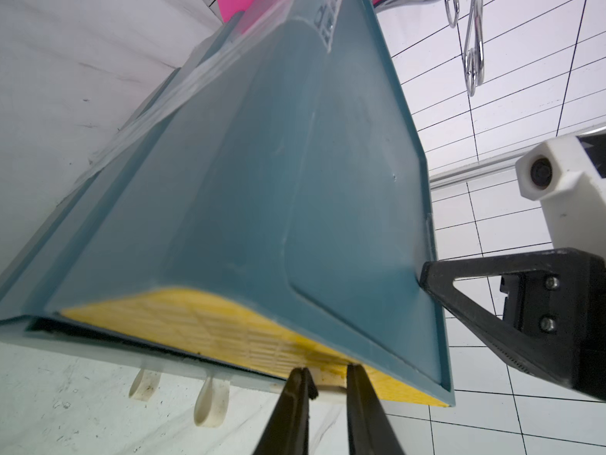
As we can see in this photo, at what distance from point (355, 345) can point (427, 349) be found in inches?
3.16

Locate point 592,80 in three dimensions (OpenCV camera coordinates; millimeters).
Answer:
(543, -259, 453)

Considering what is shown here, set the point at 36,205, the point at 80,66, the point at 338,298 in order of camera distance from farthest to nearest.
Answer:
the point at 80,66 → the point at 36,205 → the point at 338,298

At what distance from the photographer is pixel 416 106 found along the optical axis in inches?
21.22

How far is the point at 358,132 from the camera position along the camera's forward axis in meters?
0.116

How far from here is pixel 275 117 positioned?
6.4 centimetres

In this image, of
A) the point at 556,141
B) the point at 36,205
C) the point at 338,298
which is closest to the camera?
the point at 338,298

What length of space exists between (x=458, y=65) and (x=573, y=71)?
0.212 metres

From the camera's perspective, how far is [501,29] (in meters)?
0.404

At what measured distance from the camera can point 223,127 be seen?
0.209ft

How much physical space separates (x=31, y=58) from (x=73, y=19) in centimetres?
5.7

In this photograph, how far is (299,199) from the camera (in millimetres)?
66

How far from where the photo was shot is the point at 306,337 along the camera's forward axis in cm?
5.9

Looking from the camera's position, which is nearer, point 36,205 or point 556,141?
point 556,141

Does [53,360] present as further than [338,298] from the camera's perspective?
Yes

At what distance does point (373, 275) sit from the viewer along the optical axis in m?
0.095

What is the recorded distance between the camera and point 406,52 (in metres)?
0.452

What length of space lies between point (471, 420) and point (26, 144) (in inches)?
30.58

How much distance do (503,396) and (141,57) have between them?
791mm

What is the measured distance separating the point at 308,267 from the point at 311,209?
0.015 m

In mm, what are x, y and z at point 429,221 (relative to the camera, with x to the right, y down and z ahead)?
(103, -4, 205)

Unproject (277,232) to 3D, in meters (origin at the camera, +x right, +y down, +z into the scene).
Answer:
(-0.005, 0.001, 0.056)

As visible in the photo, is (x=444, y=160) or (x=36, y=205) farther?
(x=444, y=160)
